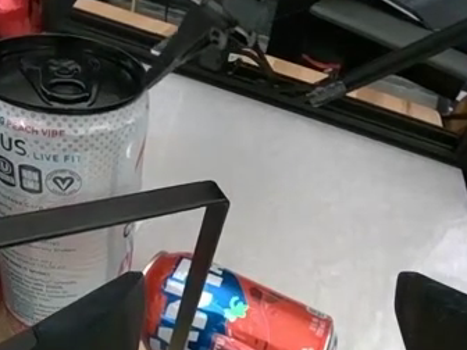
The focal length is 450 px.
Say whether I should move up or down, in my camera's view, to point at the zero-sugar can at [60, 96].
up
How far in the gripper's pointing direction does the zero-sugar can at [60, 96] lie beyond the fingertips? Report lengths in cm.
roughly 4.4 cm
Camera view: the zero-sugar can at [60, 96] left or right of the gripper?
left
